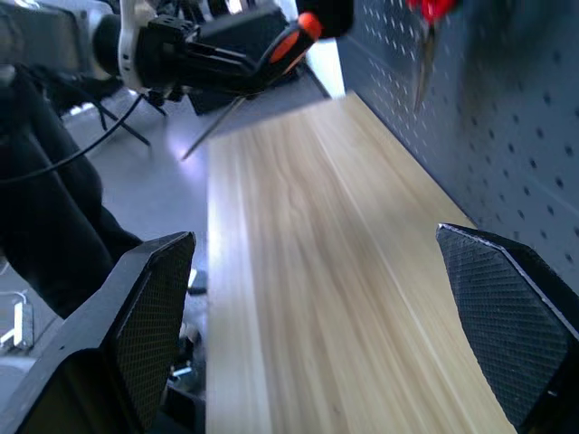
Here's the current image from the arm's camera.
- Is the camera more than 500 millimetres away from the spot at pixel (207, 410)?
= no
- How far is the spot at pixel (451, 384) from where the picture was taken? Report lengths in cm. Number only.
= 24.9
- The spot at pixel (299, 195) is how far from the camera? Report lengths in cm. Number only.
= 45.6
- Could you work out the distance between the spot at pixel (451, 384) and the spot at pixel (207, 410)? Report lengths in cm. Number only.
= 19.0
